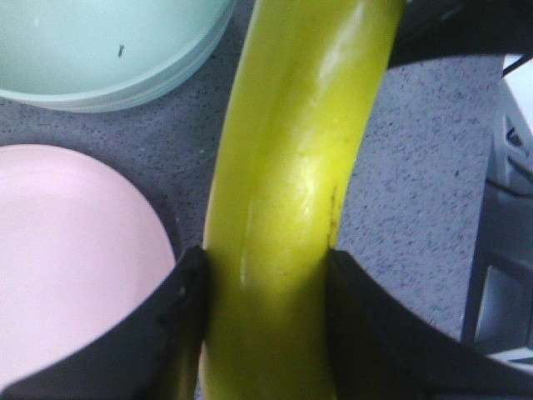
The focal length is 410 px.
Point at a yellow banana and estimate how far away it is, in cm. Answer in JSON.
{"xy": [315, 57], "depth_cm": 10.6}
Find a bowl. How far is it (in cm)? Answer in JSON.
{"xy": [82, 56], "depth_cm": 29.4}
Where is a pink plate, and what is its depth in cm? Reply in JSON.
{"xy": [86, 252], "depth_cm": 27.8}
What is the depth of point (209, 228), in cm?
11.7
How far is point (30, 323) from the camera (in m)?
0.269
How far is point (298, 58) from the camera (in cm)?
10.6
